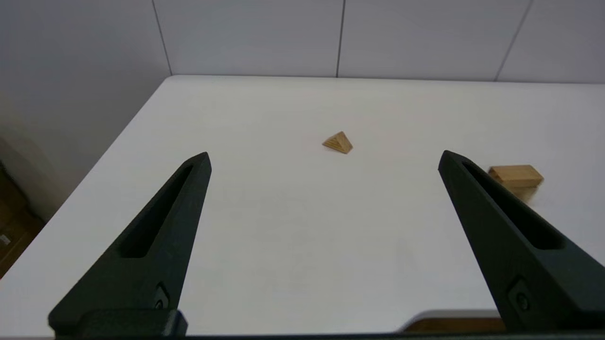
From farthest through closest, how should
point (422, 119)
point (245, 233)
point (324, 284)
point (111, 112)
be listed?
point (111, 112)
point (422, 119)
point (245, 233)
point (324, 284)

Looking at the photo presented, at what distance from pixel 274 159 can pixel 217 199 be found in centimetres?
11.6

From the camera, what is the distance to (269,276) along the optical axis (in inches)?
13.03

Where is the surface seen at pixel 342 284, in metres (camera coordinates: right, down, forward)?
(0.039, 0.119, 0.327)

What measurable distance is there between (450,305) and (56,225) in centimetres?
46.5

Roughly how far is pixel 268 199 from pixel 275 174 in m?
0.051

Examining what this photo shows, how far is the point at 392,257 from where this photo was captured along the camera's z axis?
35.4 cm

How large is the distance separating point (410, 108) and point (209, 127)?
0.399 meters

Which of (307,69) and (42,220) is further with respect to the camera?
(42,220)

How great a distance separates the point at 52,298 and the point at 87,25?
605mm

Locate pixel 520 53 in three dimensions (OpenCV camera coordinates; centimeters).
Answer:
(49.5, -27.9, 69.9)

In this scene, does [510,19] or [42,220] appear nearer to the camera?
[510,19]

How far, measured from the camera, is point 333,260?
34.9 cm

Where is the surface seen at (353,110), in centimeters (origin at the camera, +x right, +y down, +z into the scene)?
(9.5, -12.7, 61.3)

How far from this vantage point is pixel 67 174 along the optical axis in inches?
37.43

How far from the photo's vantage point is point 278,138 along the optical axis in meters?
0.531

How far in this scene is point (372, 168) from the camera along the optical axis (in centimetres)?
47.6

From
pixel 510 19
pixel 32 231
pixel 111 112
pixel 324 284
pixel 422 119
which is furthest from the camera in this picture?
pixel 32 231

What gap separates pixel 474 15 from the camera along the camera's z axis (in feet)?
2.116

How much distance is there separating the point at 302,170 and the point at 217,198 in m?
0.131

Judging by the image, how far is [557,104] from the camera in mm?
664

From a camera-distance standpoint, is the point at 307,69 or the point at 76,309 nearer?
the point at 76,309

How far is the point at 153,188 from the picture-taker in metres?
0.426
